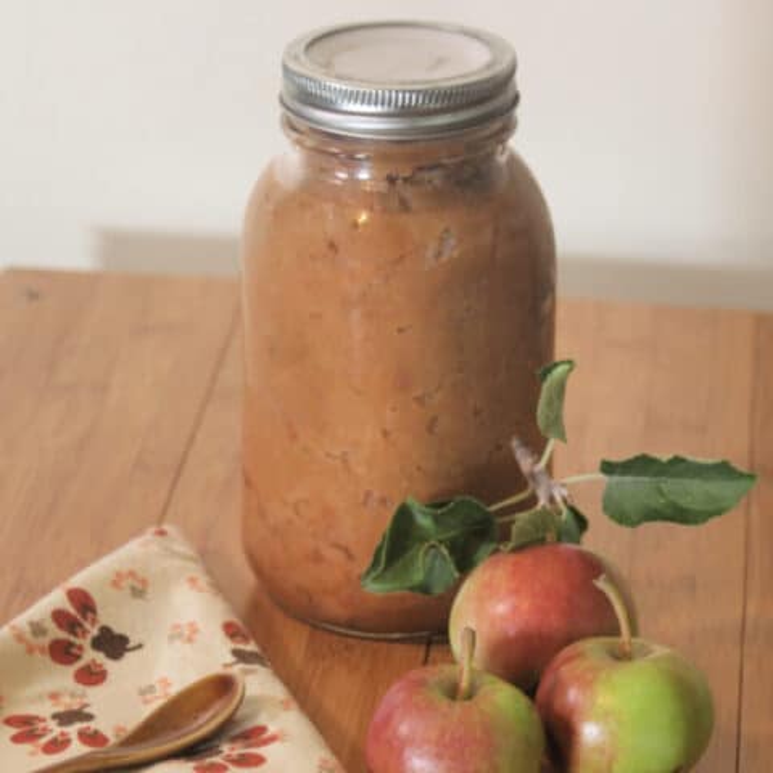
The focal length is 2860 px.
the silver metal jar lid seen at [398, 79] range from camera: 86 centimetres
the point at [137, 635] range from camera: 92 centimetres
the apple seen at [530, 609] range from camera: 86 centimetres
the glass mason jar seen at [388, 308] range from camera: 87 centimetres
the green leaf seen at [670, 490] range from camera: 86 centimetres
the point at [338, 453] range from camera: 90 centimetres
